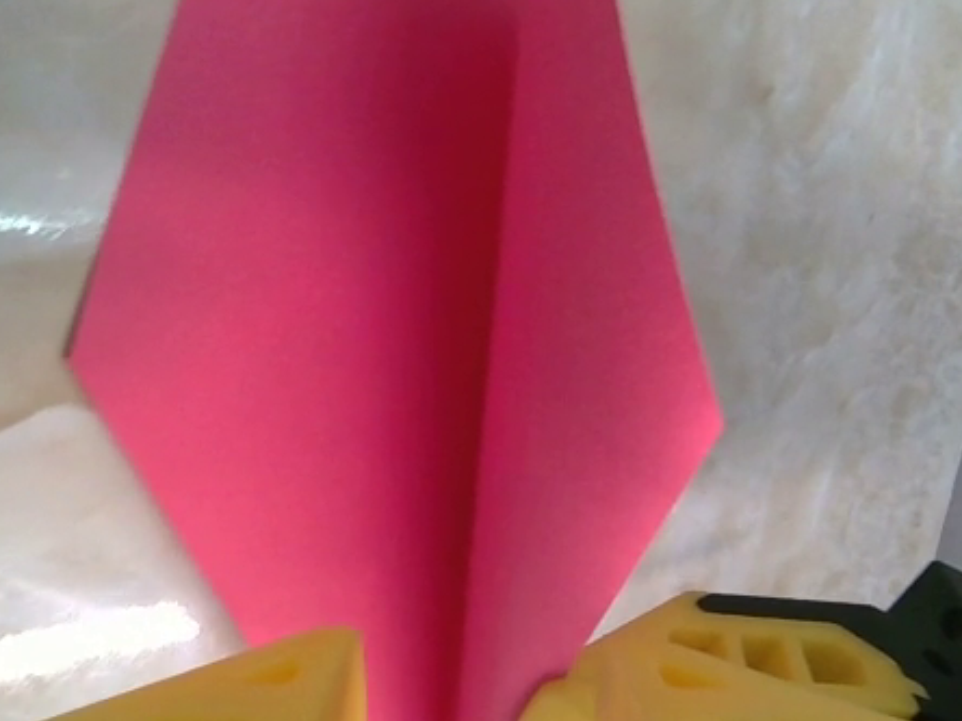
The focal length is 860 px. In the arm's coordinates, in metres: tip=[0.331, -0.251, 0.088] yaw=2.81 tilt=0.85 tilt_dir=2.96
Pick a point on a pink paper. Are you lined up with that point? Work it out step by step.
Pink paper: at (386, 351)
Going straight down, the gripper lands at: (143, 466)
Offset right in the picture ~ 0.051 m
Offset up in the picture ~ 0.008 m
Picture right, in the arm's axes = (cos(yaw), sin(yaw)) = (cos(2.81), sin(2.81)) = (-0.946, 0.326)
Picture up, in the arm's axes = (-sin(yaw), cos(yaw)) = (-0.326, -0.946)
Move = offset right * picture right + offset up * picture up = 0.051 * (-0.946, 0.326) + 0.008 * (-0.326, -0.946) = (-0.051, 0.009) m
Target = tip + move = (0.331, -0.251) + (-0.051, 0.009) = (0.280, -0.242) m
Length of the move = sqrt((-0.051)**2 + 0.009**2) = 0.052 m
Lined up (within 0.02 m)? 0.052 >= 0.02, so no
